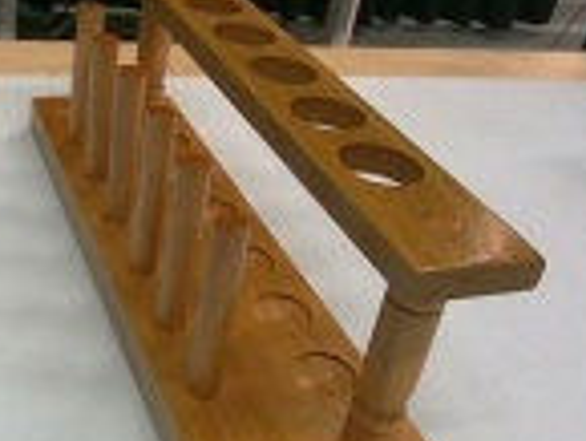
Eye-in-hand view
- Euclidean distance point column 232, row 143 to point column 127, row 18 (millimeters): 1930
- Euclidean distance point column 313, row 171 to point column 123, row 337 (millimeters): 90
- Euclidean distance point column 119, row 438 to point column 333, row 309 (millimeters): 105
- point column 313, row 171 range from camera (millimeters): 230
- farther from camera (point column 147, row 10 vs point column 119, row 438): point column 147, row 10
